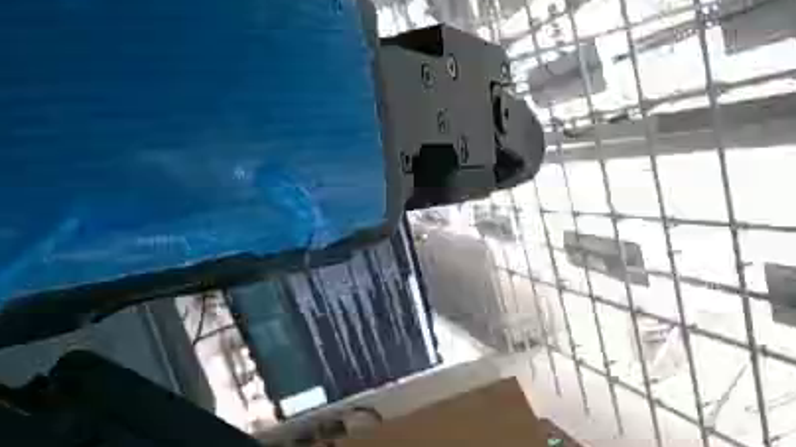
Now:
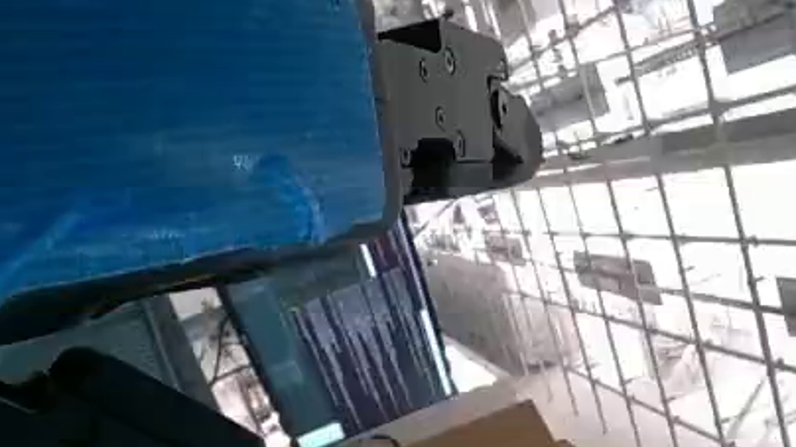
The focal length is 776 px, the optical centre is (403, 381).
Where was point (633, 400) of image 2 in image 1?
[616, 381]
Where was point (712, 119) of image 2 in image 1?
[709, 100]
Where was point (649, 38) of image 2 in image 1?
[649, 15]
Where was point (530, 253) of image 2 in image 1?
[520, 230]
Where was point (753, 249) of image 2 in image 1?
[743, 234]
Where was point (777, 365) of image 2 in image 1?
[760, 351]
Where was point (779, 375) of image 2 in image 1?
[762, 361]
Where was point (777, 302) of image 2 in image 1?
[763, 288]
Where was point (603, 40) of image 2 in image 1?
[603, 15]
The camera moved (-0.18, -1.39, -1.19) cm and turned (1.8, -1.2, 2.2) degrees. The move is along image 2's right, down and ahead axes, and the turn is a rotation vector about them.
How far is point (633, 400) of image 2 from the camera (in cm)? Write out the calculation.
Match in image 1: (616, 381)
Lens distortion: small
Without the rotation = (616, 381) rotated by (-1.8, 1.2, -2.2) degrees = (634, 397)
Shift in y = 397 - 400 = -3 px, too small to triangulate
Estimated depth ≈ 461.0 cm
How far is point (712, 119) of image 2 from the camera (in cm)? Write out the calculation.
Match in image 1: (709, 100)
Lens distortion: small
Without the rotation = (709, 100) rotated by (-1.8, 1.2, -2.2) degrees = (714, 113)
Shift in y = 113 - 119 = -6 px, too small to triangulate
Estimated depth ≈ 315.8 cm
